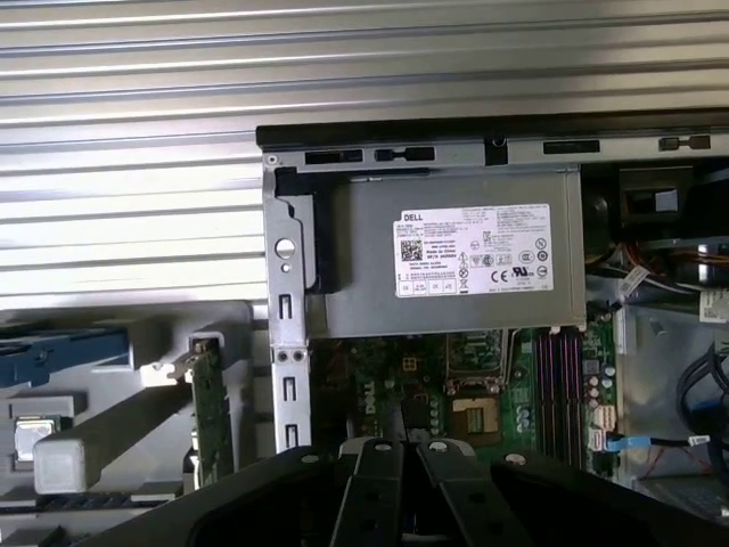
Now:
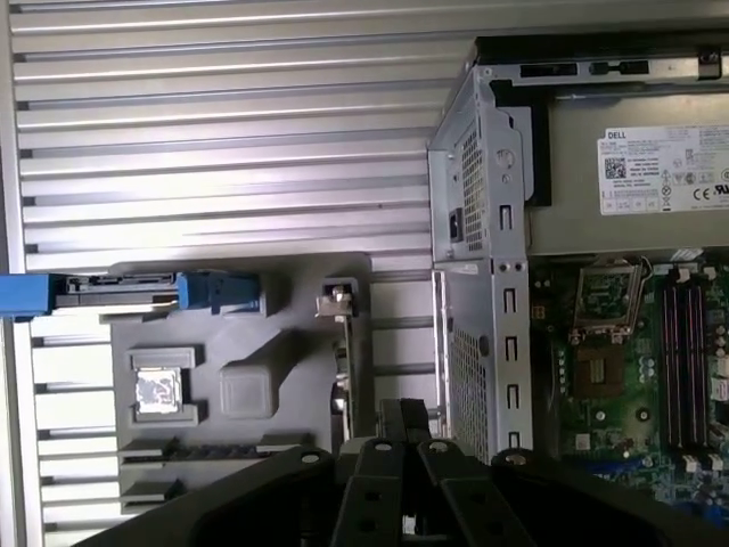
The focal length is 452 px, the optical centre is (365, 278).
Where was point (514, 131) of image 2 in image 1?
[294, 220]
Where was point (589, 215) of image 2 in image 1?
[385, 298]
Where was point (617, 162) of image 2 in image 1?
[414, 244]
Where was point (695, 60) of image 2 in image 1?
[481, 147]
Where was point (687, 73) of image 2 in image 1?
[472, 160]
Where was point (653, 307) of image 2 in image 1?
[530, 356]
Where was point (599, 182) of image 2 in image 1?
[395, 265]
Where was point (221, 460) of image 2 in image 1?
[98, 510]
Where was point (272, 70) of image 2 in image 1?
[153, 119]
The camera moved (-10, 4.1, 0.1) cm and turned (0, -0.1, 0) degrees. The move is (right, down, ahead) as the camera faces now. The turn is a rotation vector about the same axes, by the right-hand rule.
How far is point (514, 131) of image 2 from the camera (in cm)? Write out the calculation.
Match in image 1: (294, 220)
Lens distortion: small
Corrected for the turn = (294, 220) rotated by (0, 0.1, 0) degrees = (295, 220)
Disparity in x = 295 - 514 = -219 px
Pixels from centre = 295 - 365 = -70 px
Depth = (focal length * move right - pixels from centre * move ahead) / disparity = (452 * (-10) - (-70) * 0.1) / (-219) = (-4520 - (-7)) / (-219) = -4513 / (-219) = 20.6 cm
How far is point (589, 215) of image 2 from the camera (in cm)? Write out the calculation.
Match in image 1: (385, 298)
Lens distortion: small
Corrected for the turn = (385, 298) rotated by (0, 0.1, 0) degrees = (386, 298)
Disparity in x = 386 - 589 = -203 px
Pixels from centre = 386 - 365 = 21 px
Depth = (focal length * move right - pixels from centre * move ahead) / disparity = (452 * (-10) - 21 * 0.1) / (-203) = (-4520 - 2.1) / (-203) = -4522.1 / (-203) = 22.3 cm
